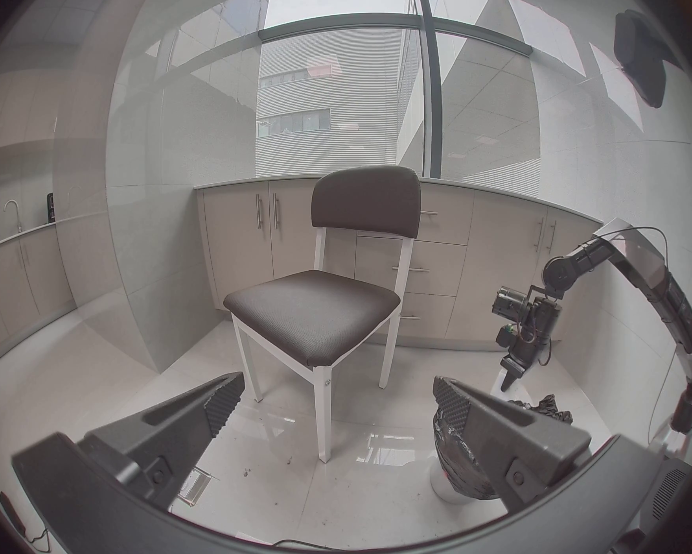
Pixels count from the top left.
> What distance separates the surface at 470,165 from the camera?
In camera coordinates, the surface at 470,165 has a depth of 98.4 centimetres.
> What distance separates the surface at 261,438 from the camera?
In camera coordinates, the surface at 261,438 has a depth of 51.7 centimetres.
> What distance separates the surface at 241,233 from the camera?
In camera coordinates, the surface at 241,233 has a depth of 85.8 centimetres.
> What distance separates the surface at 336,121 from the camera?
In camera coordinates, the surface at 336,121 has a depth of 114.4 centimetres.
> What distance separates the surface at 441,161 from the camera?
In camera coordinates, the surface at 441,161 has a depth of 100.4 centimetres.
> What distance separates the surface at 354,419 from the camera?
In camera coordinates, the surface at 354,419 has a depth of 62.3 centimetres.
